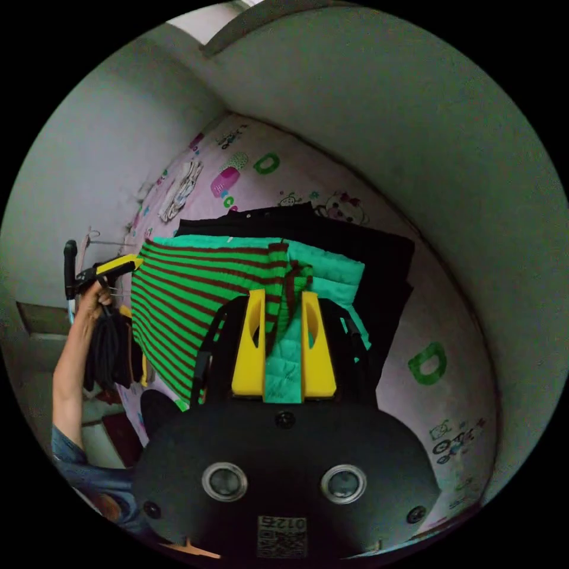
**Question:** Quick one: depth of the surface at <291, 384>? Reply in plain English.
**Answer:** The range from the camera to the surface at <291, 384> is 18.7 centimetres.

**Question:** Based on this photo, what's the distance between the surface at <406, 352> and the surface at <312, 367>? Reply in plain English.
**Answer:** The 3D distance between the surface at <406, 352> and the surface at <312, 367> comes to 28.9 centimetres.

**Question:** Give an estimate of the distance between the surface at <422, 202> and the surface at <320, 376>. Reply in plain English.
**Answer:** Straight-line distance, the surface at <422, 202> to the surface at <320, 376>: 30.8 centimetres.

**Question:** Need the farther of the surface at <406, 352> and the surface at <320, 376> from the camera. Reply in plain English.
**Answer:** From the camera's viewpoint, the farther of the surface at <406, 352> and the surface at <320, 376> is the surface at <406, 352>.

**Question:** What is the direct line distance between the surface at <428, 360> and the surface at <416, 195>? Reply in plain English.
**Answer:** The distance separating the surface at <428, 360> and the surface at <416, 195> is roughly 29.4 centimetres.

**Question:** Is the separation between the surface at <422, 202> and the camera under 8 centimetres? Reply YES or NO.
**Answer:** NO

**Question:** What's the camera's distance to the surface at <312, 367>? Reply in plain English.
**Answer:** In camera coordinates, the surface at <312, 367> has a depth of 6.8 centimetres.

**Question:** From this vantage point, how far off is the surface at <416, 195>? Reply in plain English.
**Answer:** Measured from the camera, the surface at <416, 195> is 19.9 centimetres away.

